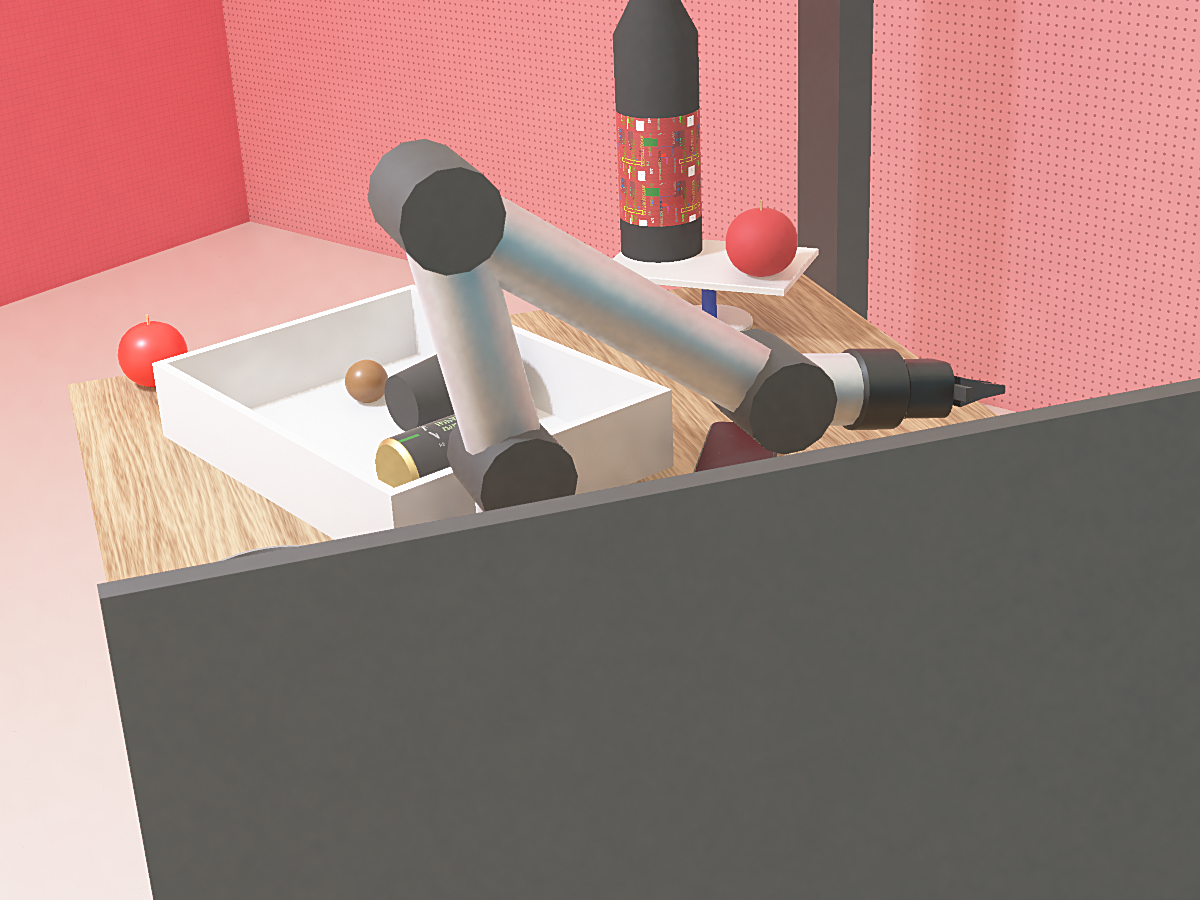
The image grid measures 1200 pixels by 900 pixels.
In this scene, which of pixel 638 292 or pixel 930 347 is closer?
pixel 638 292

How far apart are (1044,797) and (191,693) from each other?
67.3 cm

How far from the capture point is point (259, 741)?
3.906 ft

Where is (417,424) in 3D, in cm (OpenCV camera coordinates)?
(-16.8, -2.4, 170.3)

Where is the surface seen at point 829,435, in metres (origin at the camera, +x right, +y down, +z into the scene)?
(0.213, -0.013, 1.712)

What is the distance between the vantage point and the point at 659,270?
6.326ft

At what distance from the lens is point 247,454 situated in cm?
164.4

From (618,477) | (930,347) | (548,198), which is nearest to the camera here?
(618,477)

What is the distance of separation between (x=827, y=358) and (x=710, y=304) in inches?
18.43

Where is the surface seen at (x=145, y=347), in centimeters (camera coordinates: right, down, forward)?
(-45.6, -10.3, 185.1)

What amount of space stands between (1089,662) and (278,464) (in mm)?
697

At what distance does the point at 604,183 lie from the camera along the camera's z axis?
4.597 metres

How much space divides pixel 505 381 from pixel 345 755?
1.021ft

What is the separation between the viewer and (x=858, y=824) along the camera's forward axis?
138.5cm

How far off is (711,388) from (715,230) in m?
3.009

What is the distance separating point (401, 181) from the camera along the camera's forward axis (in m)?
1.294

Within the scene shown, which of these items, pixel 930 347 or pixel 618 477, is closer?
pixel 618 477

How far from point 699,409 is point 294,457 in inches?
16.28

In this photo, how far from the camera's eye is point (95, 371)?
4.507m

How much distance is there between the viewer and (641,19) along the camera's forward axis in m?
1.857

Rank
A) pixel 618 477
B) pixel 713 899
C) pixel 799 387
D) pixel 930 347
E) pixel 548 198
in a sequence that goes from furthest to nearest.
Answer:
pixel 548 198
pixel 930 347
pixel 618 477
pixel 799 387
pixel 713 899

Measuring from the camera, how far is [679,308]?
1421 millimetres
